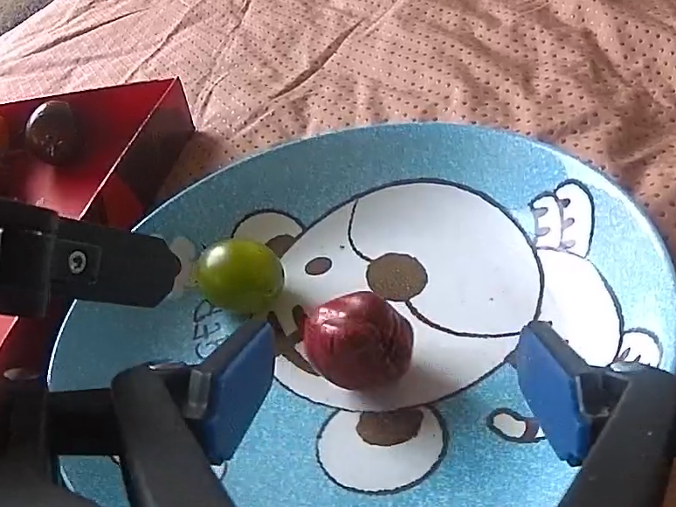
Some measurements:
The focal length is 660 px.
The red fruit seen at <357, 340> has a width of 3.4 cm.
